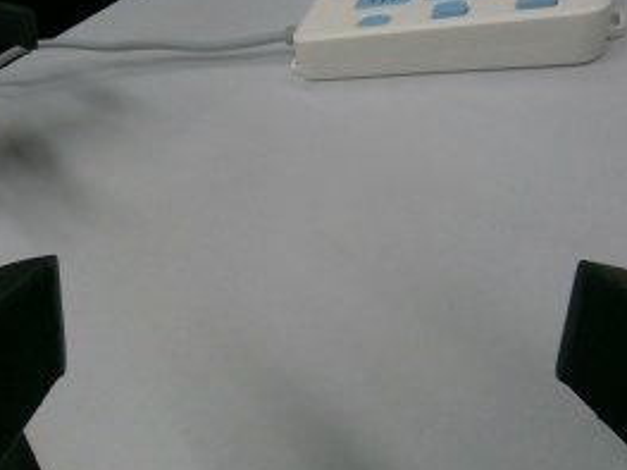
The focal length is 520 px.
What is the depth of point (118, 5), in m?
0.561
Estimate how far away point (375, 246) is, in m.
0.222
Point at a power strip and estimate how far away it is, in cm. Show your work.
Location: (511, 13)
Edge pixels: (293, 49), (612, 2)
Size in the image = sqrt((612 - 293)^2 + (49 - 2)^2) = 322 px
Actual size ≈ 16.1 cm
Depth = focal length * actual size / size in the image = 520 * 16.1 / 322 = 26.0 cm
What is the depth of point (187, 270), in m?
0.250
